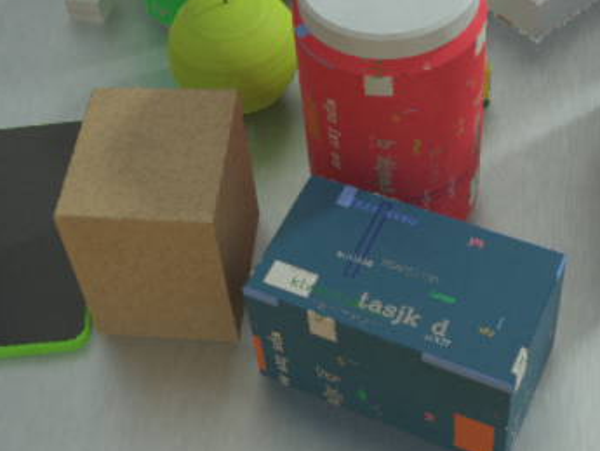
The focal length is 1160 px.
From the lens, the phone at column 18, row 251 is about 618 millimeters away.
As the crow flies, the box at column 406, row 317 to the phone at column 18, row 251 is 232 millimeters.
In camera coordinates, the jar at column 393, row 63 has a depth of 504 millimeters.
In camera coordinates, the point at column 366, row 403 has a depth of 542 millimeters.
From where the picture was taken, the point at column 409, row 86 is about 510 millimeters away.
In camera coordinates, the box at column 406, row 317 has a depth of 496 millimeters.
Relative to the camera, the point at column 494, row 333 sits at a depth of 488 millimeters.
